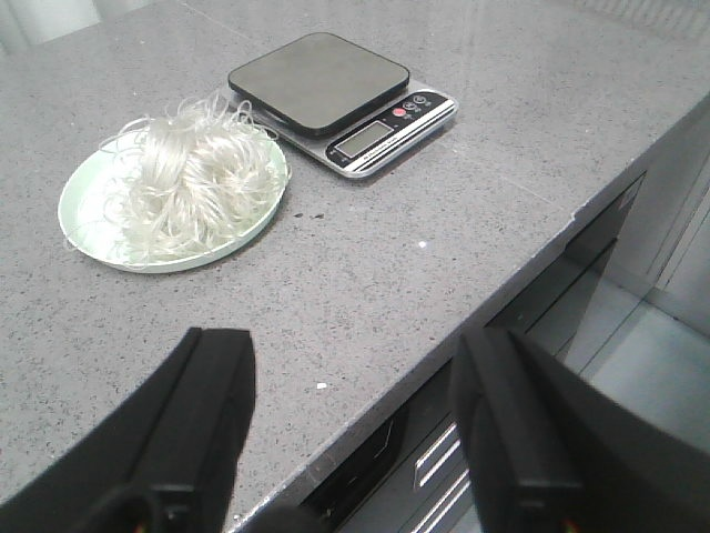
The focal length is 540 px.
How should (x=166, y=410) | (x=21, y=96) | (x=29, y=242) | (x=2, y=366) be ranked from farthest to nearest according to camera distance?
(x=21, y=96) > (x=29, y=242) > (x=2, y=366) > (x=166, y=410)

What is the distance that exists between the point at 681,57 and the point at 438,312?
1.457ft

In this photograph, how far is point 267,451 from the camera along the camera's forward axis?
0.312 metres

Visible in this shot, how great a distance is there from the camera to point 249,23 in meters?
0.699

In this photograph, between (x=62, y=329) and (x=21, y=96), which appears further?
(x=21, y=96)

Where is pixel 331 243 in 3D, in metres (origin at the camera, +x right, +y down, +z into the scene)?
(-0.019, 0.001, 0.422)

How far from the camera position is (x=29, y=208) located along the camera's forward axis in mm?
468

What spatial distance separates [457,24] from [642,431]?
0.669 metres

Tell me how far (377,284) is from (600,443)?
31.9cm

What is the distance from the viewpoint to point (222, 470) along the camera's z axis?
8.8 cm

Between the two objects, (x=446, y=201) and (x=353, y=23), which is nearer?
(x=446, y=201)

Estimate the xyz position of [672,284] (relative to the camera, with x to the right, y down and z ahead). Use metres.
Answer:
(0.748, 0.101, 1.296)

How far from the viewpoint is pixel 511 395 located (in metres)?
0.092

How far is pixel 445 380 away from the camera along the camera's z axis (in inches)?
16.84

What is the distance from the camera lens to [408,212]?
17.42 inches

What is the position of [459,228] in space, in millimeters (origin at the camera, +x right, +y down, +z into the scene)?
(82, -11, 427)

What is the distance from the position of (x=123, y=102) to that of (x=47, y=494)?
0.581m

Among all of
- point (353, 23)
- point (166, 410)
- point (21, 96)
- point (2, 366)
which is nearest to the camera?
point (166, 410)

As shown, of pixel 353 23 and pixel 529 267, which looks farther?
pixel 353 23

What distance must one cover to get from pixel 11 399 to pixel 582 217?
432mm

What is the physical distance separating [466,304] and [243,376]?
11.49 inches

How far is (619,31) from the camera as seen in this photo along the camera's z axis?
0.639 m

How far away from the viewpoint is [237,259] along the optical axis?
41.6 centimetres
